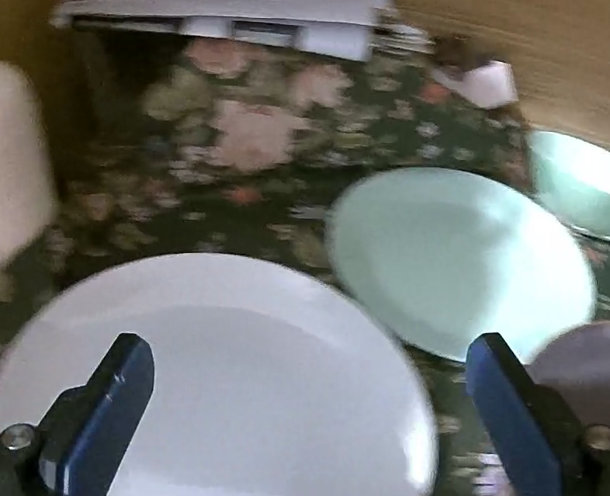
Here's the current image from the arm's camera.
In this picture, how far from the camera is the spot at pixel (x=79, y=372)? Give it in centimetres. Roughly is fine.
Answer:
Somewhere near 21 centimetres.
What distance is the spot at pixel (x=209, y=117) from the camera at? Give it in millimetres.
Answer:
290 millimetres from the camera.
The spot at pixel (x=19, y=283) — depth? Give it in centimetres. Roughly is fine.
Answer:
Roughly 19 centimetres from the viewpoint.
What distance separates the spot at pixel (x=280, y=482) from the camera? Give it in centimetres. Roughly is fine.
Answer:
I'd estimate 19 centimetres.
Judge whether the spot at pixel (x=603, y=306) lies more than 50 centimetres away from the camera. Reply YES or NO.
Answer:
NO
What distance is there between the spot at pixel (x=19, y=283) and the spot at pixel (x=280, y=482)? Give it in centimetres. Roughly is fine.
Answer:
roughly 15 centimetres
